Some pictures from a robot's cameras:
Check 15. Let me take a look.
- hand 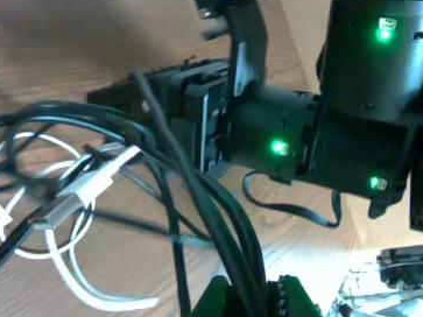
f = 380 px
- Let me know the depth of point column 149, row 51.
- I'd say 52.1 centimetres.
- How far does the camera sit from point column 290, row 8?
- 90.8 centimetres, roughly.
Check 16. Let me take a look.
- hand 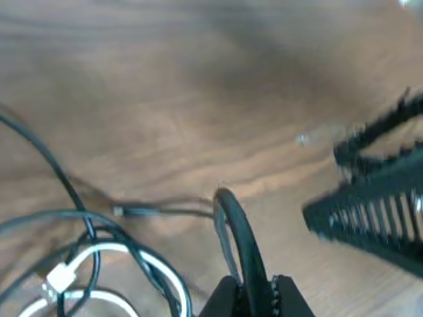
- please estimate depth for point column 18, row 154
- Estimated at 31.6 centimetres.
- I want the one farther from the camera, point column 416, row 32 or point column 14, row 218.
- Point column 416, row 32 is further away.
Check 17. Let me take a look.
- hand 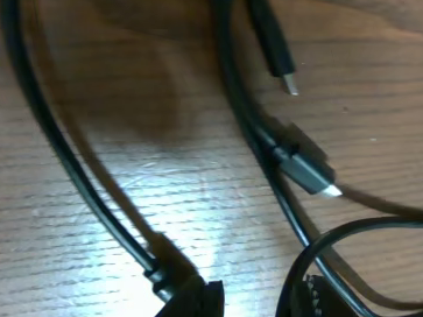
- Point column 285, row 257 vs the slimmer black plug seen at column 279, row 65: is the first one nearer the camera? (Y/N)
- N
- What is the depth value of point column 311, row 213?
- It's about 14.6 centimetres away.
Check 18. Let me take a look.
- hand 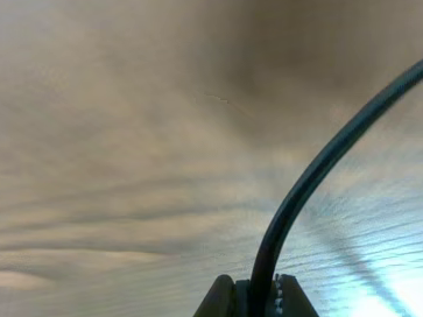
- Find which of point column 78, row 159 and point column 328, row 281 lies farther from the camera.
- Point column 78, row 159 is more distant.
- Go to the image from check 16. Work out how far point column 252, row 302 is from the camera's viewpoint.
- Somewhere near 8.4 centimetres.
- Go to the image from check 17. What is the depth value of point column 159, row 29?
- Estimated at 11.8 centimetres.
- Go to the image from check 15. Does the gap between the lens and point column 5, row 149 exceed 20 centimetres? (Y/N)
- Y
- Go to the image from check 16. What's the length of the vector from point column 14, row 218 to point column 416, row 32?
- ~61.1 centimetres
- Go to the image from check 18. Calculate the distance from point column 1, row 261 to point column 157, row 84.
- Best guess: 14.3 centimetres.
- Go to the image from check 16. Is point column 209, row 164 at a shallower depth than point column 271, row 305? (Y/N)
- N
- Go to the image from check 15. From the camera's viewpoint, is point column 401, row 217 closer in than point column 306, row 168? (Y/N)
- N
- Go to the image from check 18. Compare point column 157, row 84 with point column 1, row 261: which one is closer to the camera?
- Point column 157, row 84, it seems.
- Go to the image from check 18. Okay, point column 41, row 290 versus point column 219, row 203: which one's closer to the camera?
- Point column 219, row 203 is closest.
